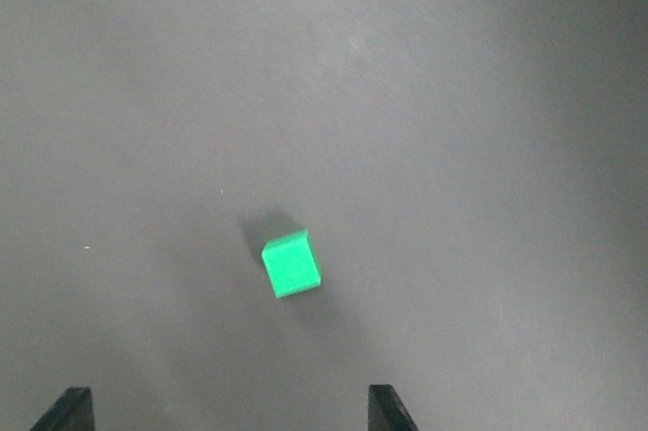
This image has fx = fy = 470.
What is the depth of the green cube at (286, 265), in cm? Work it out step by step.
Physical size ~ 3.6 cm
Edges: (268, 272), (314, 256)
Size in pixels = sqrt((314 - 268)**2 + (272 - 256)**2) = 49 px
Depth = focal length * physical size / size in pixels = 470 * 3.6 / 49 = 34.5 cm
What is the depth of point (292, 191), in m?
0.367
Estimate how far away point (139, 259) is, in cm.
39.3
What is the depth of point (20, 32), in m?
0.366
